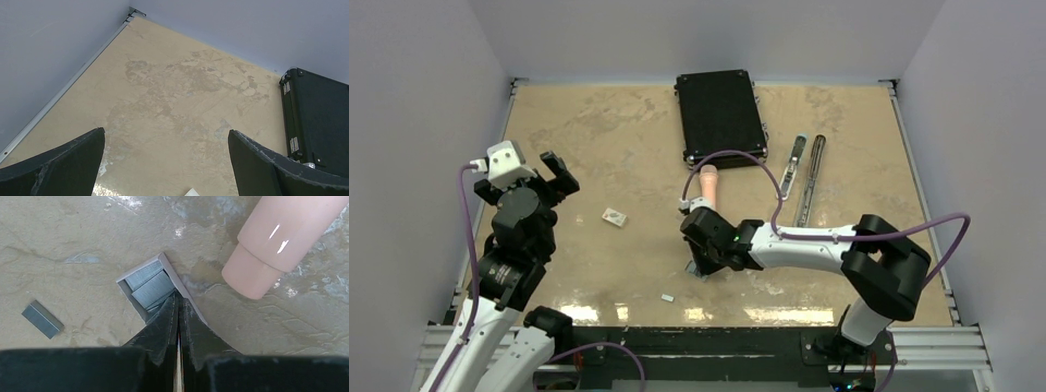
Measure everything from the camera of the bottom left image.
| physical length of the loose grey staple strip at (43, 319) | 3 cm. |
